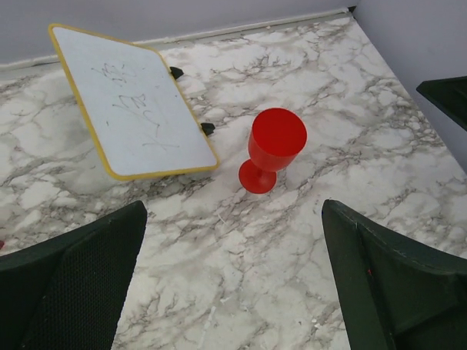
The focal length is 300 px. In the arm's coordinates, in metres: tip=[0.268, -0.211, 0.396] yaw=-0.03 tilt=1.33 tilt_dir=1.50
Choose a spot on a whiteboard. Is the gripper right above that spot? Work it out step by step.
Whiteboard: at (148, 135)
Spot straight below the gripper: (198, 283)
Offset right in the image ≈ -0.096 m
Offset up in the image ≈ 0.208 m
Image right, in the arm's axes = (cos(yaw), sin(yaw)) = (cos(-0.03), sin(-0.03)) = (1.000, -0.030)
Image up, in the arm's axes = (-sin(yaw), cos(yaw)) = (0.030, 1.000)
Move = offset right × image right + offset up × image up = -0.096 × (1.000, -0.030) + 0.208 × (0.030, 1.000) = (-0.090, 0.211) m
Goal = tip + move = (0.268, -0.211) + (-0.090, 0.211) = (0.178, 0.000) m
Length of the move = √((-0.090)² + 0.211²) = 0.229 m
Lined up (within 0.02 m)? 0.229 ≥ 0.02, so no
